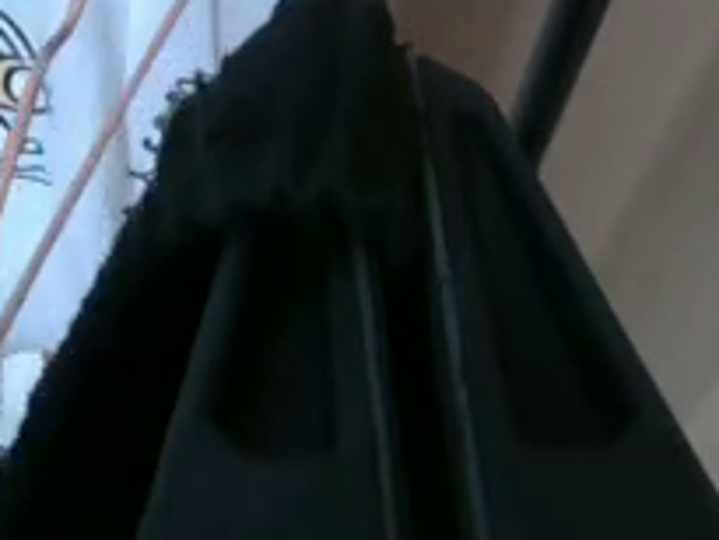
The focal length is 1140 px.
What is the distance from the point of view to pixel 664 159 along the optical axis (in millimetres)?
796

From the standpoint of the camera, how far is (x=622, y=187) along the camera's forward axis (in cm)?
84.1

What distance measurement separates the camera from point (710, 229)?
79.1 cm

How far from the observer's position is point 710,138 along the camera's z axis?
74.6 centimetres

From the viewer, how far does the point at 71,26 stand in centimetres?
61.3

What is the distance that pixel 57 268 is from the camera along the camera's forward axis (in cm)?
84.2

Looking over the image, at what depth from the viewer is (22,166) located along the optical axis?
0.781 metres

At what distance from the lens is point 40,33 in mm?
629
